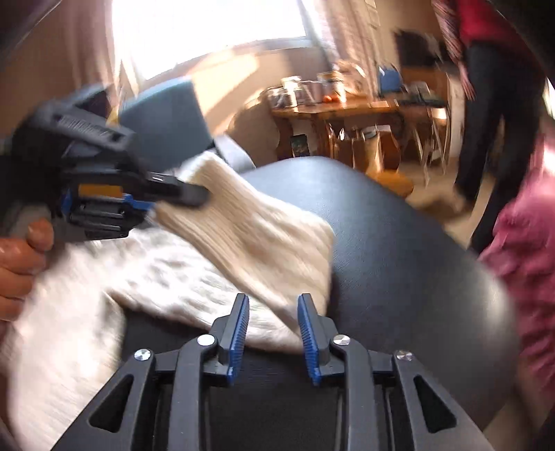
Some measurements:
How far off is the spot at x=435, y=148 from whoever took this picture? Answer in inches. About 40.8 inches.
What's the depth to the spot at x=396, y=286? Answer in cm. About 17.8 centimetres.
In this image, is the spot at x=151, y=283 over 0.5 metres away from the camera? No.
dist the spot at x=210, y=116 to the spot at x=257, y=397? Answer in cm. About 123.6 centimetres.
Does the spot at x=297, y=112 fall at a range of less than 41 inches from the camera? Yes.
